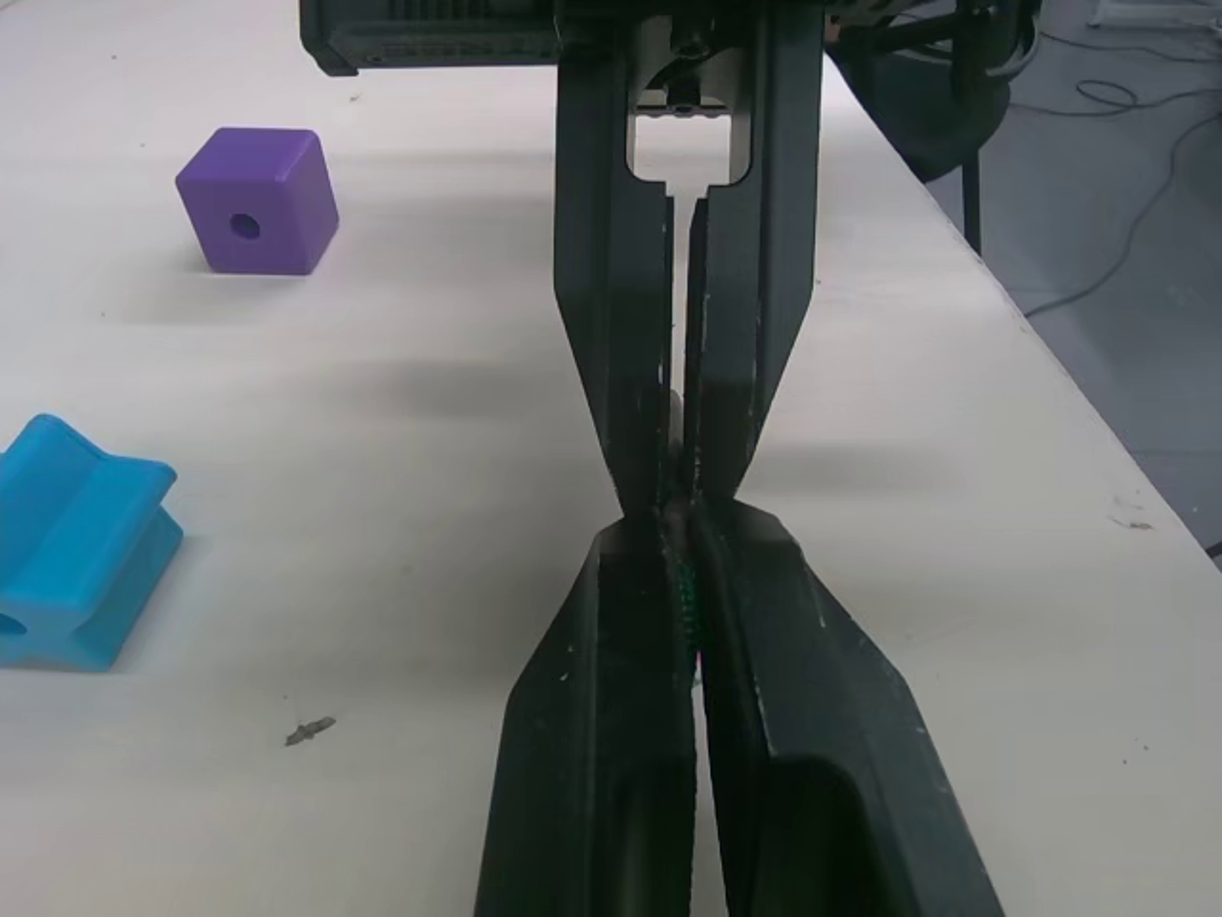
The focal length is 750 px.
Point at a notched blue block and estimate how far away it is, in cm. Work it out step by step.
Position in the image: (75, 568)
Endpoints: (91, 444), (91, 671)
Span in the image = 671 - 444 = 227 px
Actual span ~ 3.5 cm
Depth = focal length * actual span / span in the image = 750 * 3.5 / 227 = 11.6 cm
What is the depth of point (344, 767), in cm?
10.6
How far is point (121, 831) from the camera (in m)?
0.100
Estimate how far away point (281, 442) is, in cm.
15.2
